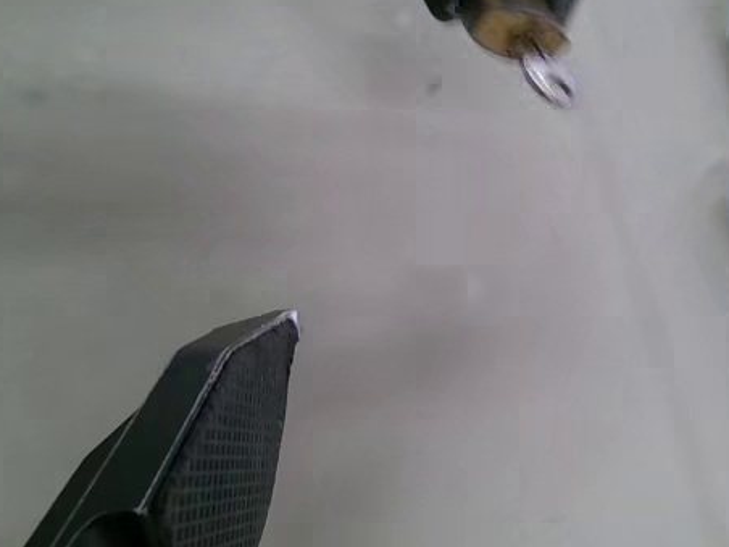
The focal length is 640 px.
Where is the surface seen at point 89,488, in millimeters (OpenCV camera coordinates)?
(-26, 20, 61)

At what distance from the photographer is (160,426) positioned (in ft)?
0.221

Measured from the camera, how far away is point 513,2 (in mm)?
139

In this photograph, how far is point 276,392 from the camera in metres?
0.095

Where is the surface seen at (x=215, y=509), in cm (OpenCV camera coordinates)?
(-1.6, 2.6, 7.0)

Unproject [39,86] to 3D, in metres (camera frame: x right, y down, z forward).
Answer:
(-0.066, -0.038, 0.133)

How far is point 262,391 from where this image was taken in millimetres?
89

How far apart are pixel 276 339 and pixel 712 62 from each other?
1.038ft

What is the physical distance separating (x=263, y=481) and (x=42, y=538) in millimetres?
31

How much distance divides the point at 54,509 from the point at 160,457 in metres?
0.010

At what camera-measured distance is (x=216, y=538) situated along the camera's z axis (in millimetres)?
70

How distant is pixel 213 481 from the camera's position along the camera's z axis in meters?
0.071

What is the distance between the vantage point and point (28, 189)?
12.4 centimetres

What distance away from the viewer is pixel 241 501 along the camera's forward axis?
0.077 meters

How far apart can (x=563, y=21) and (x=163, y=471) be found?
0.440 ft

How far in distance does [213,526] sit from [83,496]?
1.5 cm

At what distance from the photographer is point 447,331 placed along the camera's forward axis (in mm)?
174

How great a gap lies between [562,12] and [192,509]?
135 millimetres
